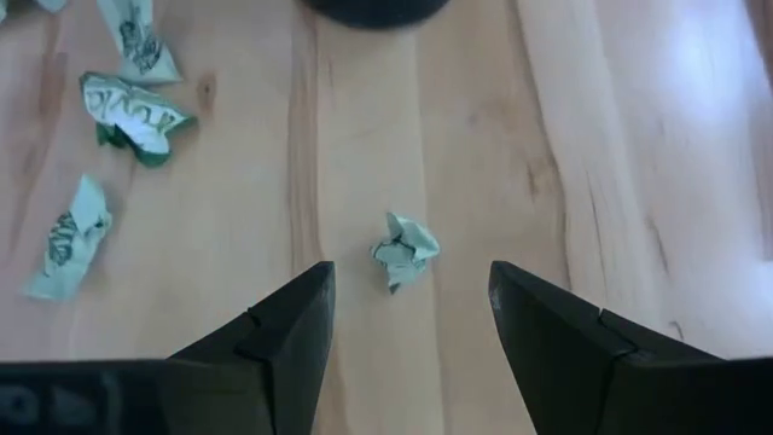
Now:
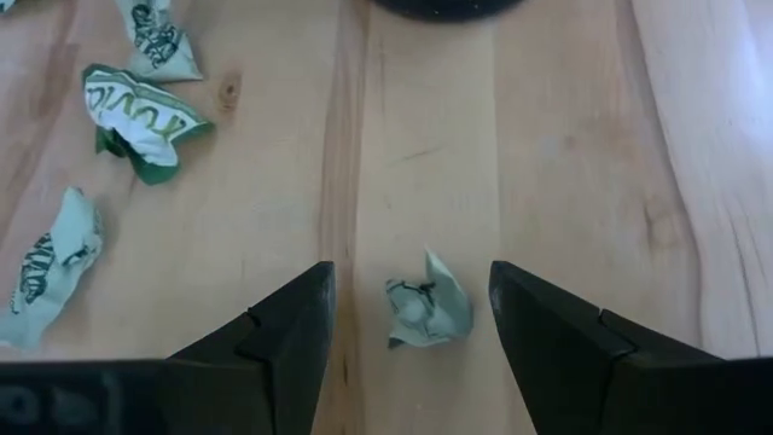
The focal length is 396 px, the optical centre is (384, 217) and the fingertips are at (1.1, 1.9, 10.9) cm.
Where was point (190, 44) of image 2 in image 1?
[170, 53]
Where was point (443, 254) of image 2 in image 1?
[392, 209]
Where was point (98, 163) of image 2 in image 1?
[101, 153]
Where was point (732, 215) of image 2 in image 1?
[586, 165]
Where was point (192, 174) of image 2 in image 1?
[182, 159]
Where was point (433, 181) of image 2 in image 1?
[374, 154]
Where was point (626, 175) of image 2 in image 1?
[513, 141]
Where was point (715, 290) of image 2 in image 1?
[575, 221]
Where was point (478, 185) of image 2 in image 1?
[408, 155]
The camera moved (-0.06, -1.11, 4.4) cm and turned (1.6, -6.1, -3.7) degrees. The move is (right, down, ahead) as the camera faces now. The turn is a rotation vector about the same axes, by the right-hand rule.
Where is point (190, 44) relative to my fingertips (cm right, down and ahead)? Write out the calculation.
In image 1: (170, 53)
Lens distortion: small
With the camera's turn undone = (170, 53) rotated by (-1.6, 6.1, 3.7) degrees = (233, 62)
Shift in x = 233 - 190 = 43 px
Pixels from centre = 233 - 384 = -151 px
Depth = (focal length * move right - pixels from centre * move ahead) / shift = (396 * (-0.06) - (-151) * 4.4) / 43 = (-23.76 - (-664.4)) / 43 = 640.64 / 43 = 14.9 cm
Right of the camera = (x - centre x) * depth / focal length = (190 - 384) * 14.9 / 396 = -7.3 cm
Down from the camera = (y - centre y) * depth / focal length = (44 - 217) * 14.9 / 396 = -6.5 cm
Offset = (right, down, depth) - fingertips = (-7.3, -6.5, 14.9) - (1.1, 1.9, 10.9) = (-8.4, -8.4, 4.0) cm
Is that point where the fingertips would close? no
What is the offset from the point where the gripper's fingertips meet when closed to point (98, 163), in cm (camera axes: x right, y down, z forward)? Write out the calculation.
In image 1: (101, 153)
Lens distortion: small
With the camera's turn undone = (101, 153) rotated by (-1.6, 6.1, 3.7) degrees = (165, 153)
Shift in x = 165 - 98 = 67 px
Pixels from centre = 165 - 384 = -219 px
Depth = (focal length * move right - pixels from centre * move ahead) / shift = (396 * (-0.06) - (-219) * 4.4) / 67 = (-23.76 - (-963.6)) / 67 = 939.84 / 67 = 14.0 cm
Right of the camera = (x - centre x) * depth / focal length = (98 - 384) * 14.0 / 396 = -10.1 cm
Down from the camera = (y - centre y) * depth / focal length = (163 - 217) * 14.0 / 396 = -1.9 cm
Offset = (right, down, depth) - fingertips = (-10.1, -1.9, 14.0) - (1.1, 1.9, 10.9) = (-11.2, -3.8, 3.1) cm
Is that point where the fingertips would close? no
